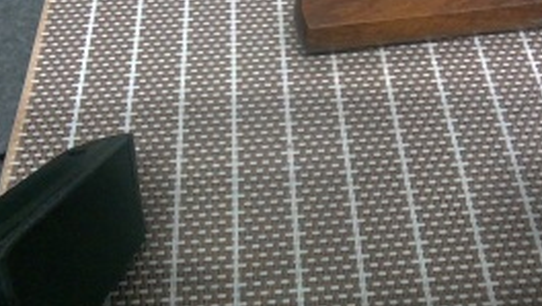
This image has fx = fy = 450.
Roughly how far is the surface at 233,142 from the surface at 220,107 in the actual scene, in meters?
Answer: 0.010 meters.
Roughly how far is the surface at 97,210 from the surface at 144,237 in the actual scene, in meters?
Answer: 0.026 meters.
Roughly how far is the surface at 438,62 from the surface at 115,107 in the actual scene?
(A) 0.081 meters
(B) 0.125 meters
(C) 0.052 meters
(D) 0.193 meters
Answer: A
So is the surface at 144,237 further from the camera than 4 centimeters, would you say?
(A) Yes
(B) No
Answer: A
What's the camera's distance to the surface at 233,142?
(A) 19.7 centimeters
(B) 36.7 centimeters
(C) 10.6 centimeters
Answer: C
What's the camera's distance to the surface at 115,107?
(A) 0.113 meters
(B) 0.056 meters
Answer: A
